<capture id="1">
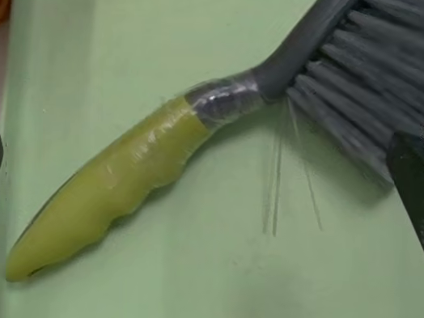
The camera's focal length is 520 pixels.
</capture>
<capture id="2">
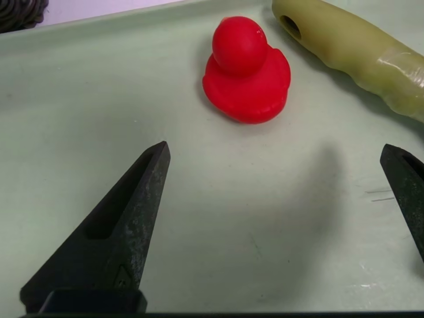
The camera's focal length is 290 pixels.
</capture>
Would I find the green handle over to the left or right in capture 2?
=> Right.
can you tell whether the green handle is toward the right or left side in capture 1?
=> Left.
